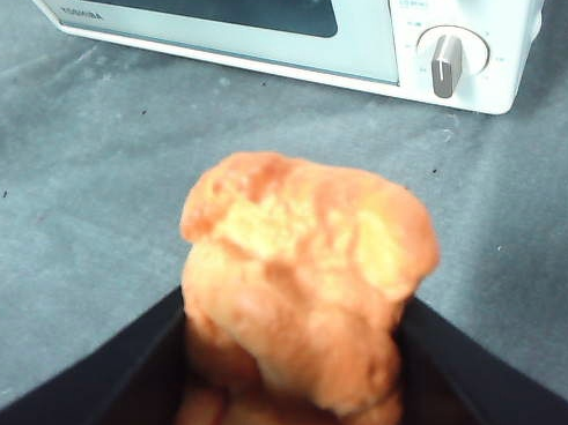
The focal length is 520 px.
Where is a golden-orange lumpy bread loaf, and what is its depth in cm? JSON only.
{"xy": [309, 255], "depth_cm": 9.3}
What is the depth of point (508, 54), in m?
0.26
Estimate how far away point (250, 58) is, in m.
0.37
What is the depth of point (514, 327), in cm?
27.4
